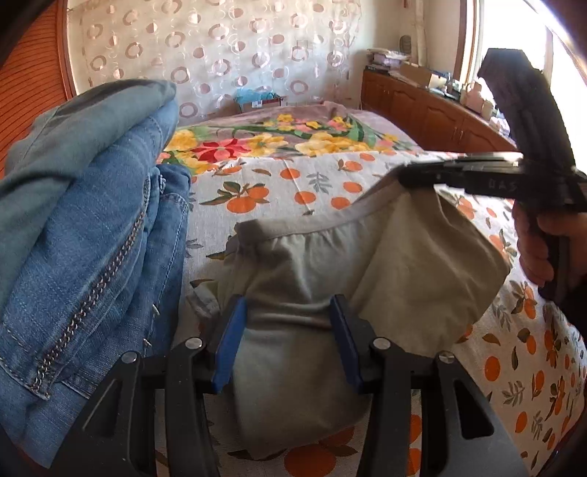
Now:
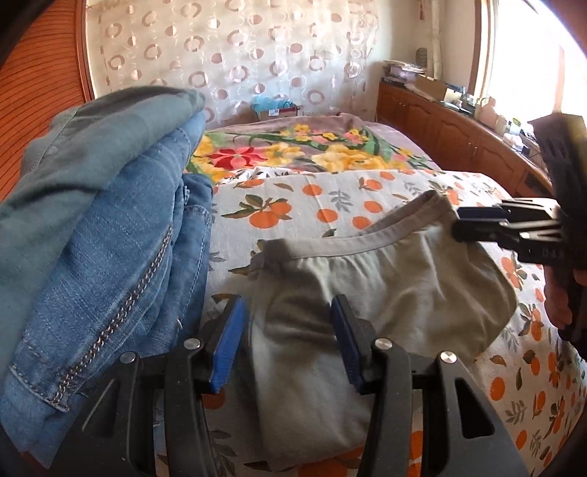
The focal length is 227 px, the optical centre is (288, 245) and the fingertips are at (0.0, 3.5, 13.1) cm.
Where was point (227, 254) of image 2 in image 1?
[204, 241]
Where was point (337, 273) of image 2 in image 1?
[313, 250]
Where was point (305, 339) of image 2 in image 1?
[282, 323]
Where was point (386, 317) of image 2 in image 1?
[363, 290]
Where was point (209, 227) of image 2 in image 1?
[185, 214]
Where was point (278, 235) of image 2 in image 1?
[254, 217]
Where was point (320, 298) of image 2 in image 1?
[295, 278]
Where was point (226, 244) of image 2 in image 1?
[204, 231]
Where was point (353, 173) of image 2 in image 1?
[332, 155]
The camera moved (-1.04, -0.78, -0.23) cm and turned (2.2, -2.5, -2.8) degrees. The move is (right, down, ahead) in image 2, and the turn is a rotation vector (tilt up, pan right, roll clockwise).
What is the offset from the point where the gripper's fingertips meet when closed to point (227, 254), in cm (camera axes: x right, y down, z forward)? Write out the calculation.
Match in image 1: (204, 241)
Lens distortion: too large to triangulate
Depth ~ 18.3 cm
Right of the camera ~ -5.1 cm
Down from the camera ~ 0.7 cm
From the fingertips = (right, down, depth) - fingertips = (-5.1, 0.7, 18.3) - (0.0, 3.5, 13.1) = (-5.1, -2.8, 5.2) cm
Would closing now pinch that exact spot? no
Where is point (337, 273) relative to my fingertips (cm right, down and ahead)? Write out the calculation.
Match in image 1: (313, 250)
Lens distortion: too large to triangulate
Depth ~ 13.5 cm
Right of the camera = (x - centre x) * depth / focal length = (337 - 288) * 13.5 / 227 = 2.9 cm
Down from the camera = (y - centre y) * depth / focal length = (273 - 245) * 13.5 / 227 = 1.7 cm
From the fingertips = (right, down, depth) - fingertips = (2.9, 1.7, 13.5) - (0.0, 3.5, 13.1) = (2.9, -1.8, 0.4) cm
Would closing now pinch that exact spot? maybe
